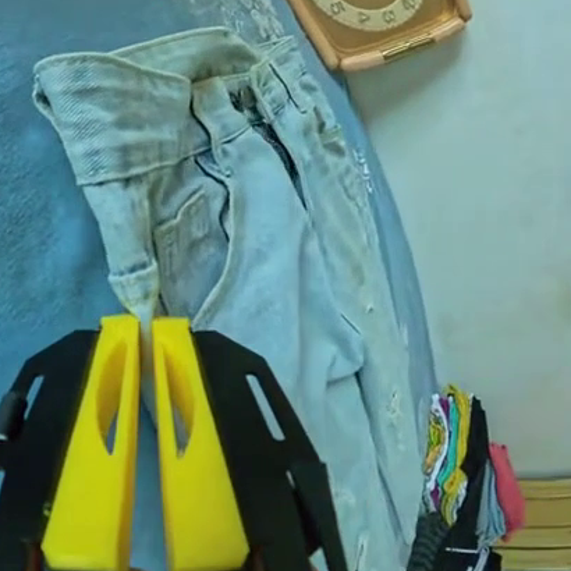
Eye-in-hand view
<question>Need depth of the surface at <336, 396> from the camera. [centimeters]</question>
<answer>Roughly 54.1 cm from the viewpoint.</answer>
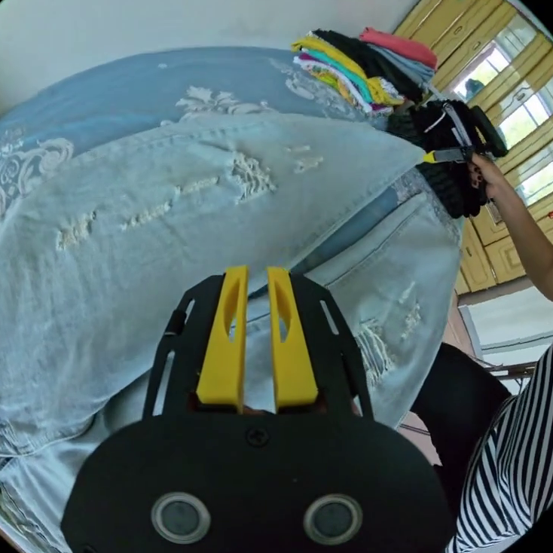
<question>Need depth of the surface at <358, 274> from the camera. [centimeters]</question>
<answer>Roughly 34.7 cm from the viewpoint.</answer>
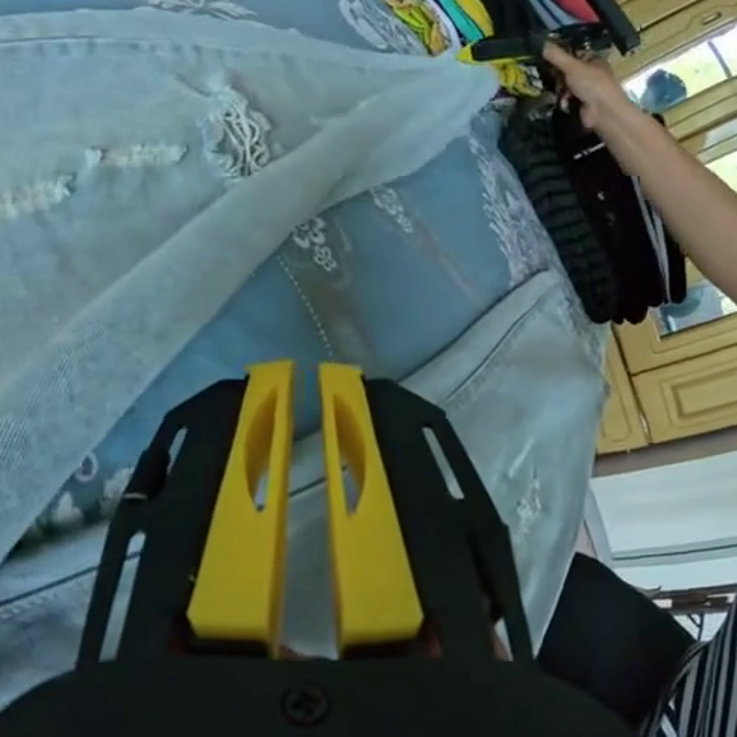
<question>Need depth of the surface at <119, 730> from the camera. [centimeters]</question>
<answer>Roughly 3.7 cm from the viewpoint.</answer>
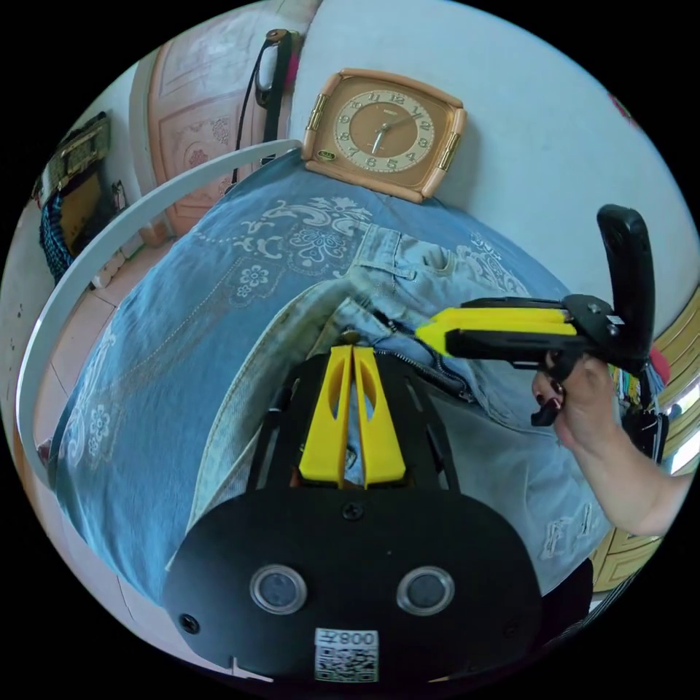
<question>Need depth of the surface at <487, 380> from the camera. [centimeters]</question>
<answer>Roughly 25.6 cm from the viewpoint.</answer>
